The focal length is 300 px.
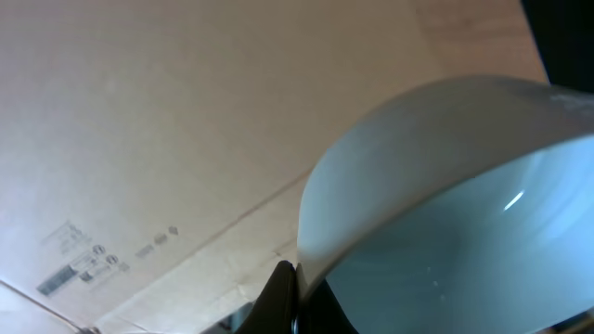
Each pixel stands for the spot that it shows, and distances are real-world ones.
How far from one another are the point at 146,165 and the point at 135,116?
6.6 cm

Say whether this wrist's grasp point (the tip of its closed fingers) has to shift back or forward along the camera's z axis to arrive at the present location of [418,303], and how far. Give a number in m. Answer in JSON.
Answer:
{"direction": "forward", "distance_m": 0.049}

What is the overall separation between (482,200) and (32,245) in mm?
544

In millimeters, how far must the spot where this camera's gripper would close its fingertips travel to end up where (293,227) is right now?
381

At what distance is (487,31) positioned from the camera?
0.277 m

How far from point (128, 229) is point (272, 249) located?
0.700 feet

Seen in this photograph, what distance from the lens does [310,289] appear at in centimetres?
7.2

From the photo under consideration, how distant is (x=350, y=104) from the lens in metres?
0.401

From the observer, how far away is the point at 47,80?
34.0 cm

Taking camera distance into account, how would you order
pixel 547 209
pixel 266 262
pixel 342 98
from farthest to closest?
pixel 266 262 > pixel 342 98 > pixel 547 209

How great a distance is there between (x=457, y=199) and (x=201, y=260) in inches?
16.67

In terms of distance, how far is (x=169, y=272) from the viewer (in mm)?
473

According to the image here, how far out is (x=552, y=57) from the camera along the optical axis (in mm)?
180

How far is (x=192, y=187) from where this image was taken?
0.419 metres

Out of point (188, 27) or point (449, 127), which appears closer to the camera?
point (449, 127)

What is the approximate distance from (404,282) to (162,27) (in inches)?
13.81

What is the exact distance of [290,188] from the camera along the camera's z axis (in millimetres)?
441

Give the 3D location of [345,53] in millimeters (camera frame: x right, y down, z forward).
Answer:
(59, -142, 374)

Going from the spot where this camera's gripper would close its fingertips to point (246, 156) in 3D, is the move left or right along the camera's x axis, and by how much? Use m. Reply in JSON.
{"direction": "left", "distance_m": 0.069}

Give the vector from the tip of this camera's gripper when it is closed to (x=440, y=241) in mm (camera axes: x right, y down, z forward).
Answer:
(70, 2, 51)

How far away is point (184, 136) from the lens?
389 millimetres

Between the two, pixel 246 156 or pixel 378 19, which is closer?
pixel 378 19

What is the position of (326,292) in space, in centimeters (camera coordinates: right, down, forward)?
(0.7, 2.9, 7.1)

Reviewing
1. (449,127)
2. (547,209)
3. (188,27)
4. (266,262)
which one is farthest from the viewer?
(266,262)

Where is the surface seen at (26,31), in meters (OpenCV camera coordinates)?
(-0.290, -0.146, 0.320)

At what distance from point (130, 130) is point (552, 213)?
410 mm

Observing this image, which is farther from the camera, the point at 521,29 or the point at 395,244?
the point at 521,29
